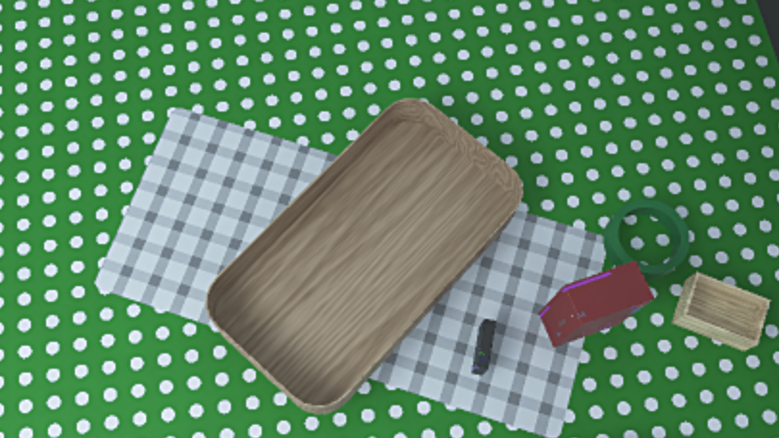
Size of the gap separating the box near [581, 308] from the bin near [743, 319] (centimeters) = 6.6
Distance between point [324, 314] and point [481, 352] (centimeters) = 19.6
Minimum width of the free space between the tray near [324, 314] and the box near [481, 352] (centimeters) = 5.7
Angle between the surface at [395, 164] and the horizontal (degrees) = 0
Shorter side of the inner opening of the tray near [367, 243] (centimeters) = 20.1
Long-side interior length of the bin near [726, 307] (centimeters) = 8.2
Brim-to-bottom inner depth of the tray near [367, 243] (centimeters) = 5.5
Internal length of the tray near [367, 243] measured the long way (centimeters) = 37.8
